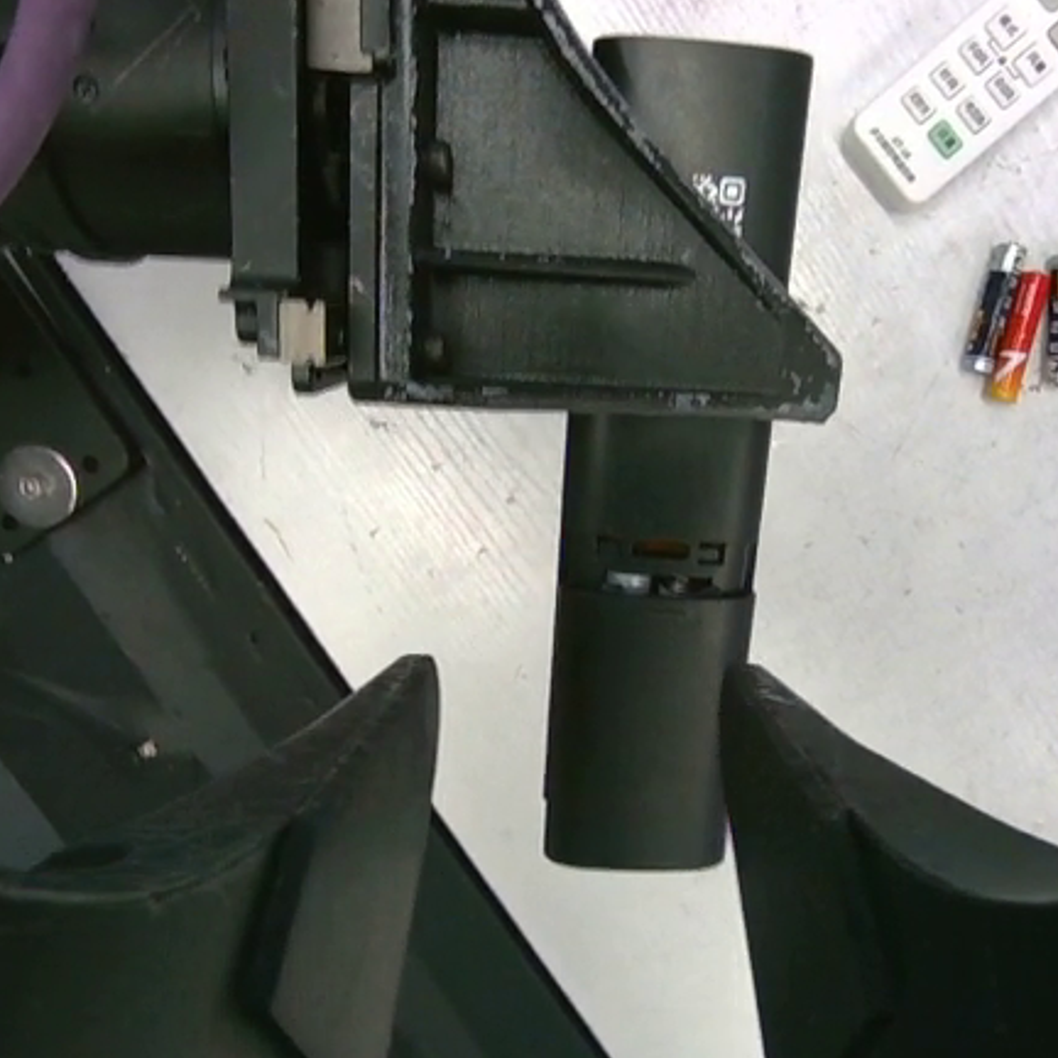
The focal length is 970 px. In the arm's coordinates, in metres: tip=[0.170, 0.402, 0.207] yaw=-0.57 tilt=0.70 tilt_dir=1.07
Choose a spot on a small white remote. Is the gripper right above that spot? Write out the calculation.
Small white remote: pixel (1049, 20)
Going straight down, the gripper lands at: (591, 614)
Error right in the picture: about 0.132 m
Error up in the picture: about 0.156 m
Picture right, in the arm's axes = (cos(yaw), sin(yaw)) = (cos(-0.57), sin(-0.57)) = (0.842, -0.540)
Picture up, in the arm's axes = (-sin(yaw), cos(yaw)) = (0.540, 0.842)
Move = error right * picture right + error up * picture up = 0.132 * (0.842, -0.540) + 0.156 * (0.540, 0.842) = (0.195, 0.060) m
New position = tip + move = (0.170, 0.402) + (0.195, 0.060) = (0.365, 0.462) m
Distance to move = sqrt(0.195^2 + 0.060^2) = 0.204 m
Lined up (within 0.02 m)? 0.204 >= 0.02, so no
